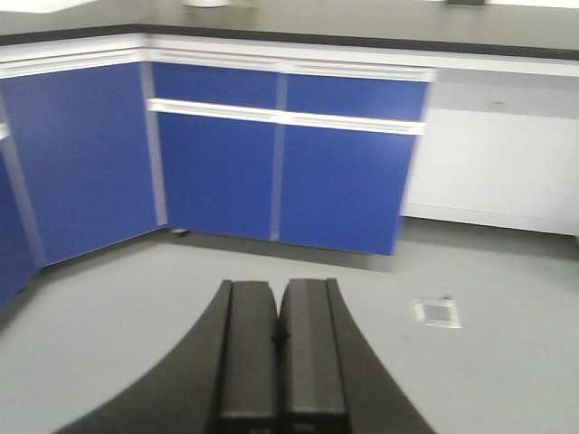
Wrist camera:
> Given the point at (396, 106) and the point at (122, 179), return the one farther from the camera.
the point at (122, 179)
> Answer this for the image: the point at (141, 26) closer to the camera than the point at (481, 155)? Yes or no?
yes
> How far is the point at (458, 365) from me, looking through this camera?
3.9ft
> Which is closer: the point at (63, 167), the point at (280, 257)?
the point at (63, 167)
